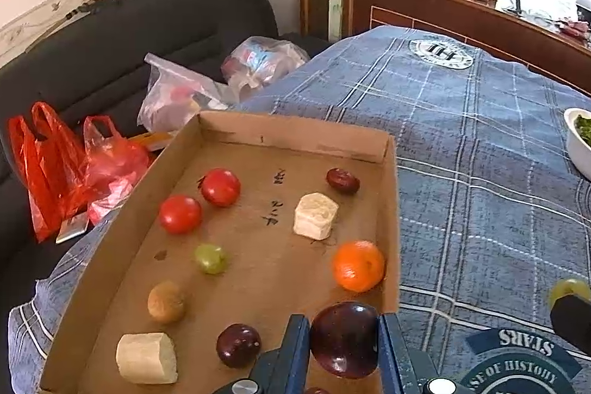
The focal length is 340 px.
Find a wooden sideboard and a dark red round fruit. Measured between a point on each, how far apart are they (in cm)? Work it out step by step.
Wooden sideboard: pixel (374, 2), depth ≈ 96.1 cm
Dark red round fruit: pixel (344, 328), depth ≈ 11.7 cm
Offset in the image plane ≈ 86.1 cm
Depth offset = 96.1 - 11.7 = 84.4 cm
Total distance = sqrt(offset in the image plane^2 + depth offset^2) = sqrt(86.1^2 + 84.4^2) = 120.6 cm
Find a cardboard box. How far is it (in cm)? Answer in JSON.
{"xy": [278, 274], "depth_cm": 24.3}
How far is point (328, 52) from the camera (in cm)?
51.8
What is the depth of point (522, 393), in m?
0.195
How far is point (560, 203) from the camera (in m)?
0.319
